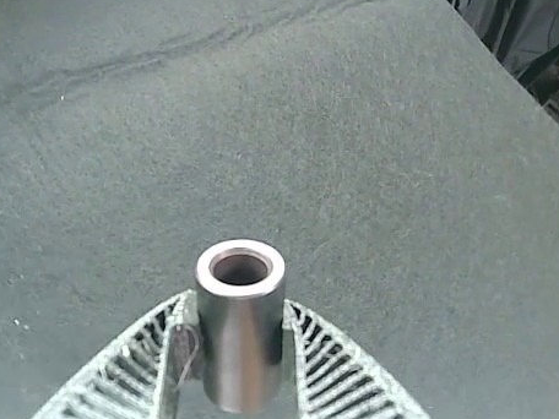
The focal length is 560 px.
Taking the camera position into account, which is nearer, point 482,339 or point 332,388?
point 332,388

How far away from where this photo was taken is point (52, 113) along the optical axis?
288 millimetres

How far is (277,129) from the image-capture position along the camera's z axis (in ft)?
1.111

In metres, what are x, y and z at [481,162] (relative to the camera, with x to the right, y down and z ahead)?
(0.138, -0.032, 0.389)

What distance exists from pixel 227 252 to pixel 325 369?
3.5 cm

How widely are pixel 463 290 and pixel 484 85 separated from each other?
7.41 inches

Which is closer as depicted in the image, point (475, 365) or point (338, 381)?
point (338, 381)

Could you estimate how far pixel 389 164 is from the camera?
0.356 metres

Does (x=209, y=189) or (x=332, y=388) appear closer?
(x=332, y=388)

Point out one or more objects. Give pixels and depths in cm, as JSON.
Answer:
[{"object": "sleeve", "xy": [239, 344], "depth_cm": 12.0}]

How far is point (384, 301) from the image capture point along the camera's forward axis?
303 mm

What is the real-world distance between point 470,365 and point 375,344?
0.056 m

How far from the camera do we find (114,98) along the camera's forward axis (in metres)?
0.306

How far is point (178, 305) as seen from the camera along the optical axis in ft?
0.409

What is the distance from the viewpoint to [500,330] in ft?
1.052

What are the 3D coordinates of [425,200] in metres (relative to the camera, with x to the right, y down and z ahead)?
(0.091, -0.006, 0.352)

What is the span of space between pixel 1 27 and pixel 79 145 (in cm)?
8.5

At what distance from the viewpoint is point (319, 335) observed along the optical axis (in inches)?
4.58
